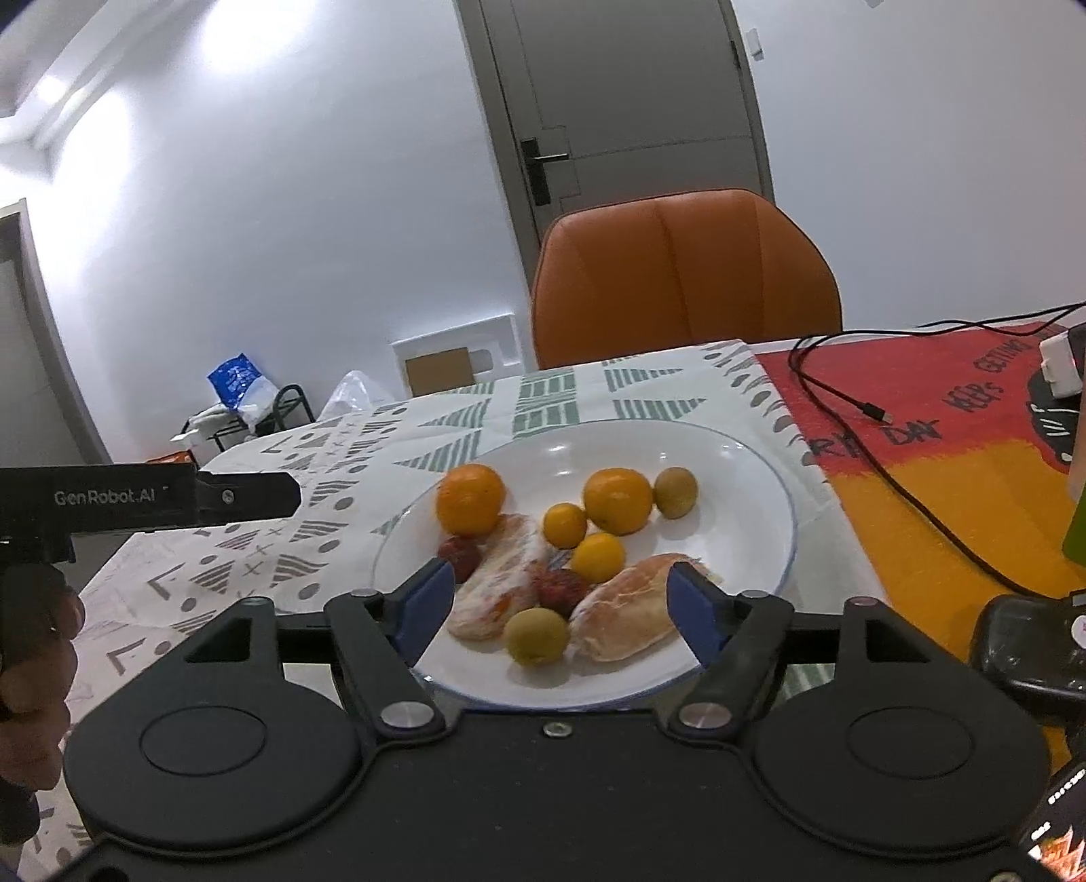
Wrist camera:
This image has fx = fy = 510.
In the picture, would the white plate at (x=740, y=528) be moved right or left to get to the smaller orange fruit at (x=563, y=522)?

left

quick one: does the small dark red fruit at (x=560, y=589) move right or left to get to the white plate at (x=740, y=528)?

right

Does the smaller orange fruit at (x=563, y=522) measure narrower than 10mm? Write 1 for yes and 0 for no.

0

